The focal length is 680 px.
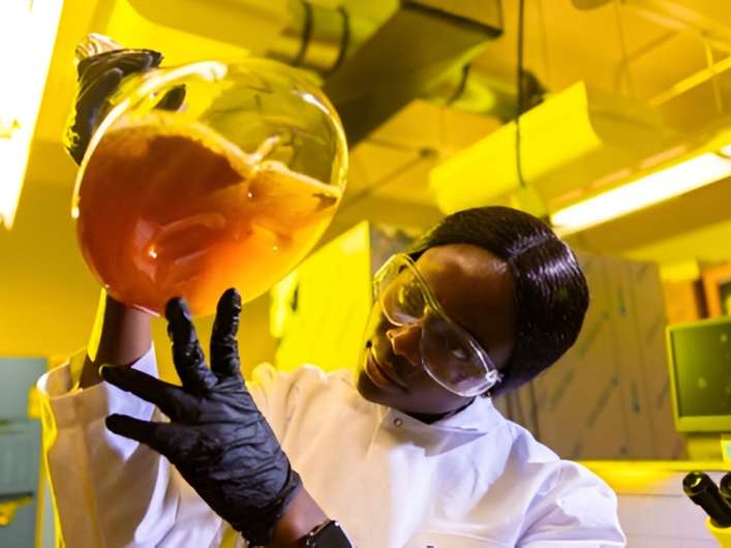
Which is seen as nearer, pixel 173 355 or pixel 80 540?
pixel 173 355

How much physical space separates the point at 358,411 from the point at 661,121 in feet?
5.49

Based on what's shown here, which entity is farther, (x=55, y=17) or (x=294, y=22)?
(x=294, y=22)

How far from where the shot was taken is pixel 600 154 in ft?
6.91

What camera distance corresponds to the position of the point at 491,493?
43.2 inches

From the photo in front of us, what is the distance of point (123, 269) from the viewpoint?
67cm

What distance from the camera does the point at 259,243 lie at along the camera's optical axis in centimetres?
70

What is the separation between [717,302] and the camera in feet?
12.2

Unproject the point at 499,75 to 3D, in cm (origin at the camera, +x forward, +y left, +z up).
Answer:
(297, -58, 86)

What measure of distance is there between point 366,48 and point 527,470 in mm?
1589

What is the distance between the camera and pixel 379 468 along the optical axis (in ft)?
3.62

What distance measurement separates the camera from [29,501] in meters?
3.14

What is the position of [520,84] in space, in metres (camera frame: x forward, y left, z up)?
(2.38, -0.54, 0.66)

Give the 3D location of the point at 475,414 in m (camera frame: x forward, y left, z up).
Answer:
(1.18, -0.19, -0.24)

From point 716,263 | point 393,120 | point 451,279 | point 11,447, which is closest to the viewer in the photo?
point 451,279

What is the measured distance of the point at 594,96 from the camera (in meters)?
2.06

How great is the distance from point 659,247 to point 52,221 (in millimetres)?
3987

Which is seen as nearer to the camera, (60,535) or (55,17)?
(60,535)

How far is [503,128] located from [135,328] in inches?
68.9

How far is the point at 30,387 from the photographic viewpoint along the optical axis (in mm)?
3268

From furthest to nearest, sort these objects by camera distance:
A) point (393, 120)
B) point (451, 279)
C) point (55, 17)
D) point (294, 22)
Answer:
point (393, 120) > point (294, 22) > point (55, 17) > point (451, 279)

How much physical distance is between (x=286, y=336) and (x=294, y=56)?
0.93m

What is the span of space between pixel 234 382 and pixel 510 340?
522 mm
